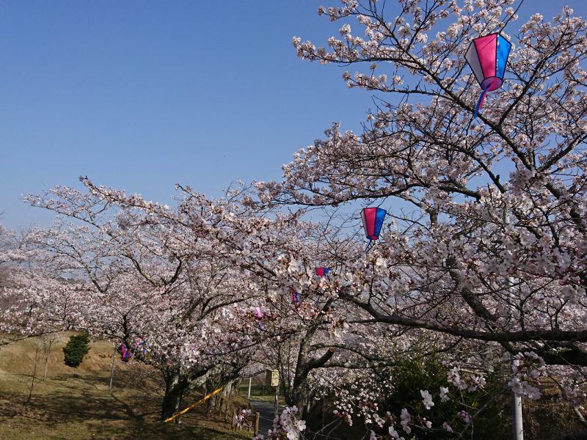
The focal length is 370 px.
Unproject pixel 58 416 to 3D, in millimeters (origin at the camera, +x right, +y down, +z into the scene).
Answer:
(-6936, 5789, 10808)

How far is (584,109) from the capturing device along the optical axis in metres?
5.14

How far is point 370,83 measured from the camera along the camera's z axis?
544cm

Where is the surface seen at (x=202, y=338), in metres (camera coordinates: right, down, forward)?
(-1.65, 2.16, 6.67)

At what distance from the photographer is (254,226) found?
13.7ft

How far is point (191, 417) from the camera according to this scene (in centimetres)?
1355

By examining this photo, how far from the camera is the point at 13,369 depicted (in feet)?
54.9

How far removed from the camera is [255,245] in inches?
144

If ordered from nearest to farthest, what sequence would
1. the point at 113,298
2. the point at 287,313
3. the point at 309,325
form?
the point at 309,325 → the point at 287,313 → the point at 113,298

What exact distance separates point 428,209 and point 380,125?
7.37ft

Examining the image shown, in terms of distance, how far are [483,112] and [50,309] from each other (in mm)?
13719

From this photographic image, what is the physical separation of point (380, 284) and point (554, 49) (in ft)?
13.1

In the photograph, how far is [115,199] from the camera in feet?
20.3

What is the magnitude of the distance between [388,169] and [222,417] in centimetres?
1392

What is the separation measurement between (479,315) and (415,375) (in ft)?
14.1

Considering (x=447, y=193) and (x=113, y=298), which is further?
(x=113, y=298)

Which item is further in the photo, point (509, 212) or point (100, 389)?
point (100, 389)

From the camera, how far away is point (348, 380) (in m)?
11.8

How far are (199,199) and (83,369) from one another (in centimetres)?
2075

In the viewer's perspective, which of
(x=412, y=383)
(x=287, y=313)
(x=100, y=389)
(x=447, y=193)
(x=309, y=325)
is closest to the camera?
(x=309, y=325)

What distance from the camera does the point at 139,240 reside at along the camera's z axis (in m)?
10.9

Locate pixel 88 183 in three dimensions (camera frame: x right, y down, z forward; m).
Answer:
(-3.62, -0.64, 6.46)

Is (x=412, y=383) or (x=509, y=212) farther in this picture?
(x=412, y=383)
